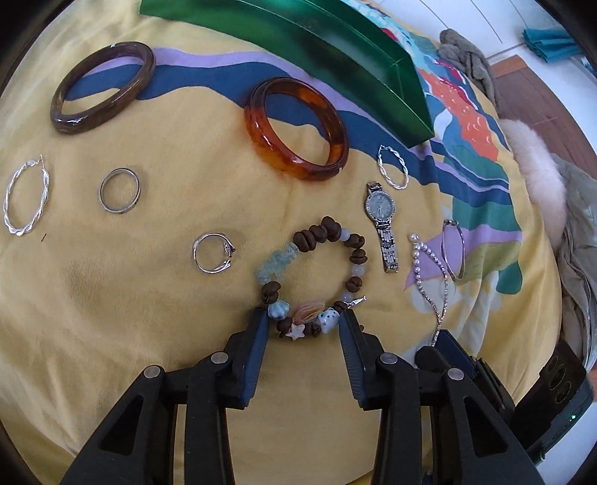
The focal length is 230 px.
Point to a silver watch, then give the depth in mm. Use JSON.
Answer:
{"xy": [382, 220], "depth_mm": 156}

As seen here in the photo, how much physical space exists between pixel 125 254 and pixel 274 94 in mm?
125

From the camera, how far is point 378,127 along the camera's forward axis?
176mm

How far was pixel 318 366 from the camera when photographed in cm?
10.8

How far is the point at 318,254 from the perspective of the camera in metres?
0.122

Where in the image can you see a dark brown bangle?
(102, 86)

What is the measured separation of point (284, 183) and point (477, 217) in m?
0.283

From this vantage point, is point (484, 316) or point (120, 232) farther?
point (484, 316)

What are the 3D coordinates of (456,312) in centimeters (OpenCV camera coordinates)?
(15.5, 5.8, 19.0)

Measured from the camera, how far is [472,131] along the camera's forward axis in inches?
11.71

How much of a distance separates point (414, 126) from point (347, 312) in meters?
0.179

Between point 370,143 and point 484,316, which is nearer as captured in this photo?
point 370,143

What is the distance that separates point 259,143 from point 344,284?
90 mm

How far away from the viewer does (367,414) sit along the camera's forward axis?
0.396 ft

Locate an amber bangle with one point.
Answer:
(296, 128)

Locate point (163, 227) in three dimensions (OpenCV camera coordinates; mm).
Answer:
(-59, -12, 84)

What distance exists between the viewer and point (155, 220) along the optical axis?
0.083 meters

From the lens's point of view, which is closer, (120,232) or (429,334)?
(120,232)

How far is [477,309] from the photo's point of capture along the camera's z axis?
0.203 m

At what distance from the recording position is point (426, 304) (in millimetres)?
163
